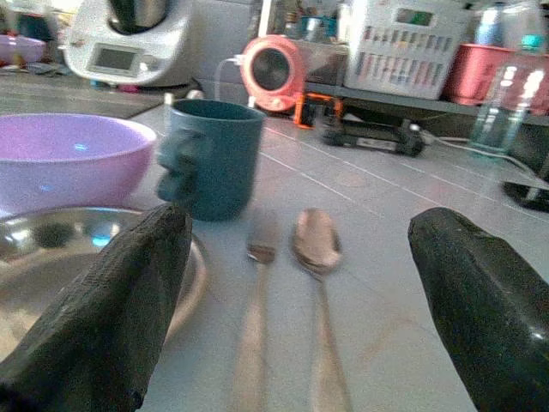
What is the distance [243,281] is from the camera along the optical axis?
0.226 metres

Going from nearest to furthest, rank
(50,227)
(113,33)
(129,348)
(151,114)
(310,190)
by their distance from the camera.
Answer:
(129,348)
(50,227)
(310,190)
(151,114)
(113,33)

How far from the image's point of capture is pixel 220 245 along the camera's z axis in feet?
0.857

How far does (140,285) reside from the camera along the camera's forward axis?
6.7cm

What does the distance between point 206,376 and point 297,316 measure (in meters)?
0.065

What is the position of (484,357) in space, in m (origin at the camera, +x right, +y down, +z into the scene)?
(0.041, 0.031, 0.066)

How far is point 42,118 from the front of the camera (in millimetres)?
302

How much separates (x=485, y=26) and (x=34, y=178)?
2.637ft

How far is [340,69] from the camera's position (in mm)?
716

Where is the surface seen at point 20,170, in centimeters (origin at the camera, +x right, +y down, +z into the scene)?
(-15.2, -1.8, 20.5)

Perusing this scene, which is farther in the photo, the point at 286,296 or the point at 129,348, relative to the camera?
the point at 286,296

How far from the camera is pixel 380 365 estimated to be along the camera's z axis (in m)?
0.180

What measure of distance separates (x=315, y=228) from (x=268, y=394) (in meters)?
0.139

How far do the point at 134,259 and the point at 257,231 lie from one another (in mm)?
216

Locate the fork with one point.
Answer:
(258, 283)

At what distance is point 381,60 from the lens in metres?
0.690

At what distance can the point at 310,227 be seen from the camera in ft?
0.896
